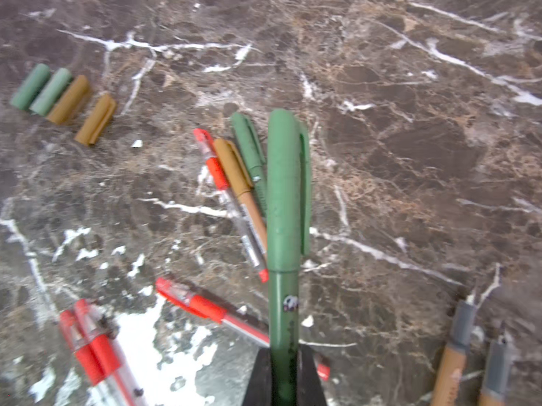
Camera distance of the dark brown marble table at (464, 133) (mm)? The camera is 196 mm from the dark brown marble table at (464, 133).
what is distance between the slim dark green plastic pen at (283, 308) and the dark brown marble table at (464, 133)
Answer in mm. The distance is about 210 mm.
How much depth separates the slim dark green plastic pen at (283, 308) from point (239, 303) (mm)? 116 mm behind.
